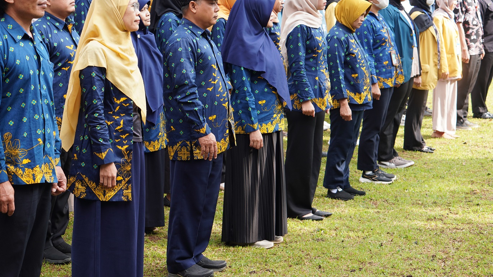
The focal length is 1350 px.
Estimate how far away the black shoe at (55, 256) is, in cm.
768.0
